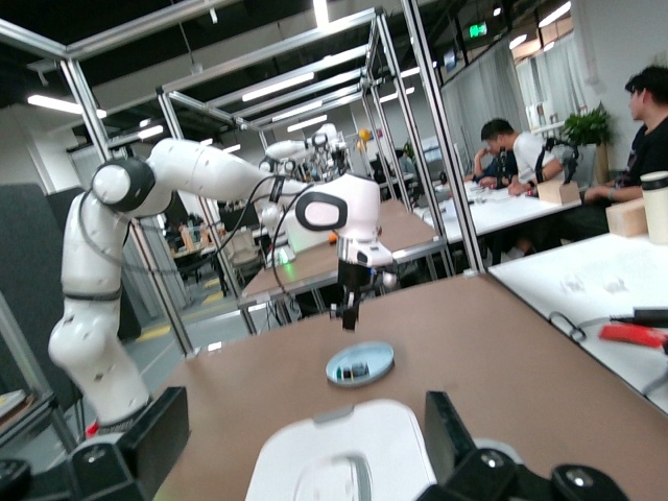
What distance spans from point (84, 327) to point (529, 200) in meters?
2.420

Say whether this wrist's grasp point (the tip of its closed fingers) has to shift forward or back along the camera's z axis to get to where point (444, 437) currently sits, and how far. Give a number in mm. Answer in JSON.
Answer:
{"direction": "back", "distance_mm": 43}

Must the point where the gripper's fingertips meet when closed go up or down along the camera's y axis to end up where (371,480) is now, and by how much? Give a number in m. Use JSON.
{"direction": "down", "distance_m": 0.213}

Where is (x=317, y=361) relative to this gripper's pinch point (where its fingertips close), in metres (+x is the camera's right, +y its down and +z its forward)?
(-0.044, 0.258, 1.009)

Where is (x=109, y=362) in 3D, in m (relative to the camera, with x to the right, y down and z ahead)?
(-0.465, 0.226, 0.819)

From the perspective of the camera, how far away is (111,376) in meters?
0.830

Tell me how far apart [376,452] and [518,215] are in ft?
6.643

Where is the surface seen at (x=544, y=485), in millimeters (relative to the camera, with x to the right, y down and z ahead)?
(52, 59, 101)

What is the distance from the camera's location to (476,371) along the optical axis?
888 millimetres

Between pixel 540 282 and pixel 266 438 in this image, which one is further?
pixel 540 282

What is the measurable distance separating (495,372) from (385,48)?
165.4 centimetres

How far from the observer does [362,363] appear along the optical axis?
1027mm

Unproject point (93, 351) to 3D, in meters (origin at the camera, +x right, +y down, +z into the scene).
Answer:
(-0.470, 0.191, 0.773)

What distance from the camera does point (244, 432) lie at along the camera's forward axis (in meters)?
0.935

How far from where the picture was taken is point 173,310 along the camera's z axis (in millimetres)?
1541

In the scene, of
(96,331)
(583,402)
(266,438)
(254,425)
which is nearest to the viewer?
(583,402)

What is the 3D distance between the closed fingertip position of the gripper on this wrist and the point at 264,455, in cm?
48.7

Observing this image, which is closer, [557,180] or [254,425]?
[254,425]

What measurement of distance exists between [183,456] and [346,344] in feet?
1.718

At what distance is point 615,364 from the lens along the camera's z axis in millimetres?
764

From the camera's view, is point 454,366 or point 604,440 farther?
point 454,366

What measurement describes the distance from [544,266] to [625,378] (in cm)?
65.2

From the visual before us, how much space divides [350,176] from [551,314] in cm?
64.1

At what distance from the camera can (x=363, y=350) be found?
1102mm

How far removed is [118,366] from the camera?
843 mm

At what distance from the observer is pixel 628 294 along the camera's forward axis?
0.991 metres

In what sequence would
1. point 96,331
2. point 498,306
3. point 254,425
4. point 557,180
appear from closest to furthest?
1. point 96,331
2. point 254,425
3. point 498,306
4. point 557,180
